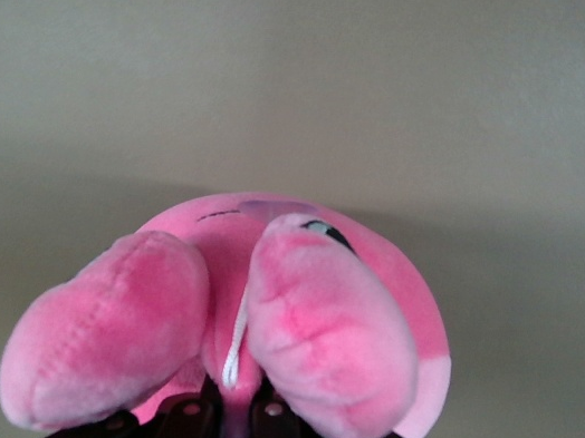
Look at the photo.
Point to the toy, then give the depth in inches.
x=306, y=310, 4.1 inches
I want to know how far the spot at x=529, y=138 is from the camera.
Approximately 11.5 inches.
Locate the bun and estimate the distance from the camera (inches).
I can't answer that: there isn't a bun in the photo.
